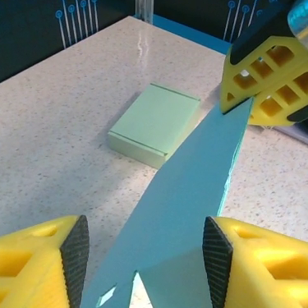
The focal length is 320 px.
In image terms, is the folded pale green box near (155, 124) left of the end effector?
Nope.
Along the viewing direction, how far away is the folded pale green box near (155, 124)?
531 mm.
